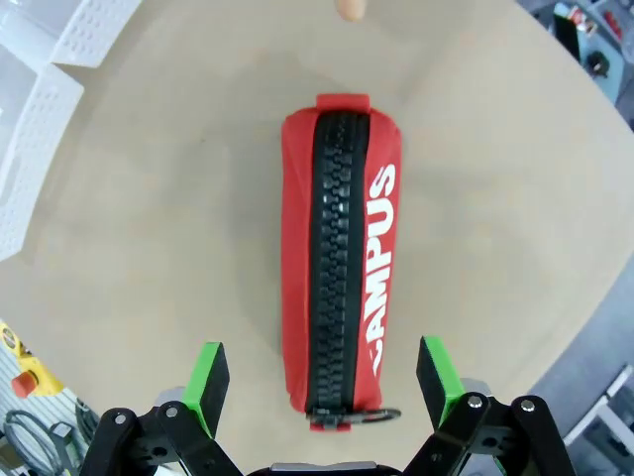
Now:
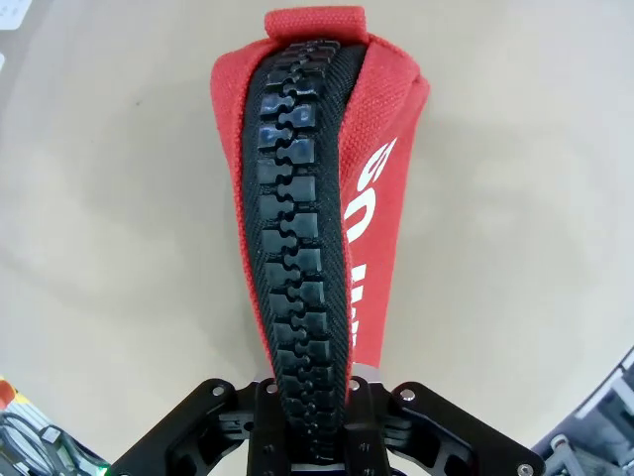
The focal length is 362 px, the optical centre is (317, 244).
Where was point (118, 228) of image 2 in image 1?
[180, 231]
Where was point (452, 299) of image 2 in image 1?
[418, 288]
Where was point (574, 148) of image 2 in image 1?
[506, 181]
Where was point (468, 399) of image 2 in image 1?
hidden
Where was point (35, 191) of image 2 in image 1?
[108, 199]
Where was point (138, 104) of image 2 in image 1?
[203, 143]
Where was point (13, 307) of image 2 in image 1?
[68, 294]
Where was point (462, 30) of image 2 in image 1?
[425, 103]
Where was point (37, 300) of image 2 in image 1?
[95, 287]
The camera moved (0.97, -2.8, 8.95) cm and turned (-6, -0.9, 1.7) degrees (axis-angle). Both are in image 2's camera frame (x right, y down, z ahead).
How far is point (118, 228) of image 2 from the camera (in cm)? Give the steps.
Match in image 1: (180, 231)
Lens distortion: too large to triangulate
Estimated depth ≈ 19.5 cm
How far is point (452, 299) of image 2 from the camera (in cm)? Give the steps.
Match in image 1: (418, 288)
Lens distortion: too large to triangulate
Estimated depth ≈ 19.5 cm
